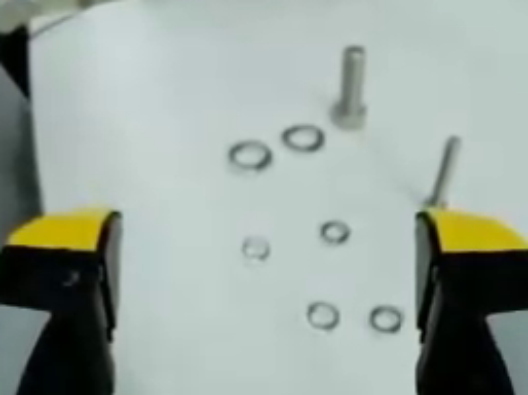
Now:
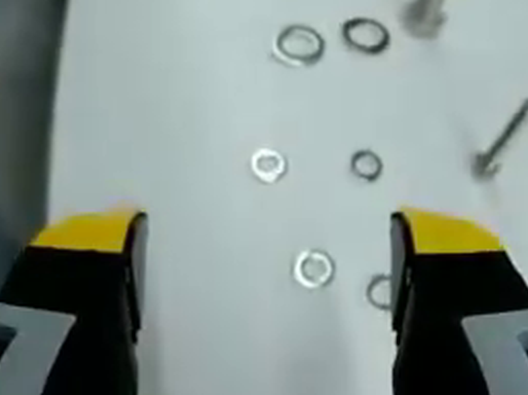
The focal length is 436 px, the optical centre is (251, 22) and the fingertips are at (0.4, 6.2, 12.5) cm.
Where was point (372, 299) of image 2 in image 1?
[377, 326]
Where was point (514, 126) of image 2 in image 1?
[446, 163]
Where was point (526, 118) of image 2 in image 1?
[454, 153]
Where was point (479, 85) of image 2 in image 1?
[410, 149]
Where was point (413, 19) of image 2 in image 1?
[340, 115]
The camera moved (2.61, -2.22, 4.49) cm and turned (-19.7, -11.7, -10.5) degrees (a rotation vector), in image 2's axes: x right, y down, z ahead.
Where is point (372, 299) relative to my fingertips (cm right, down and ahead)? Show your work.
In image 1: (377, 326)
Lens distortion: too large to triangulate
Depth by eye: about 16.5 cm
Right of the camera: about 5.5 cm
Down from the camera: about 12.6 cm
From the fingertips = (right, down, depth) - fingertips = (5.5, 12.6, 16.5) - (0.4, 6.2, 12.5) = (5.1, 6.4, 4.0) cm
Between the fingers? no
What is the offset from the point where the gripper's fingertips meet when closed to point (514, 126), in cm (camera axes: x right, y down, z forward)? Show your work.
In image 1: (446, 163)
Lens distortion: too large to triangulate
Depth by eye: about 18.4 cm
Right of the camera: about 13.0 cm
Down from the camera: about 5.1 cm
From the fingertips = (right, down, depth) - fingertips = (13.0, 5.1, 18.4) - (0.4, 6.2, 12.5) = (12.6, -1.1, 5.9) cm
Between the fingers? no
